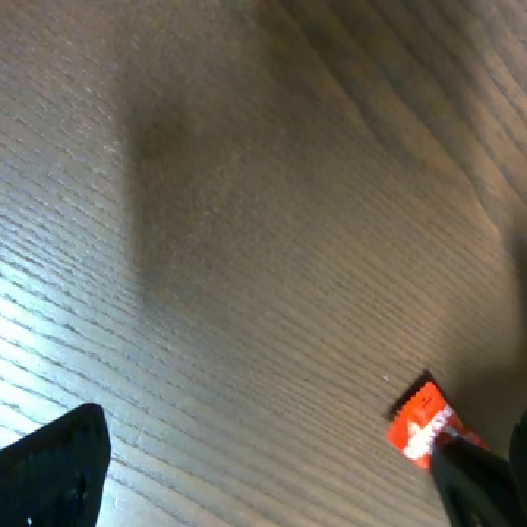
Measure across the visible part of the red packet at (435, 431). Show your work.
Real size ≈ 3.2 cm
Edges: (406, 456), (455, 415)
Size in the image = √((455 - 406)² + (456 - 415)²) = 64 px
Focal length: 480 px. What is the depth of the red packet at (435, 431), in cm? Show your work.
Distance from the camera = focal length × real size / size in the image = 480 × 3.2 / 64 = 24.0 cm
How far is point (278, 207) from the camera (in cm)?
19.1
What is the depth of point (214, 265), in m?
0.187
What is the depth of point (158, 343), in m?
0.185
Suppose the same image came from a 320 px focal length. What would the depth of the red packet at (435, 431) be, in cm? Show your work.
Distance from the camera = focal length × real size / size in the image = 320 × 3.2 / 64 = 16.0 cm
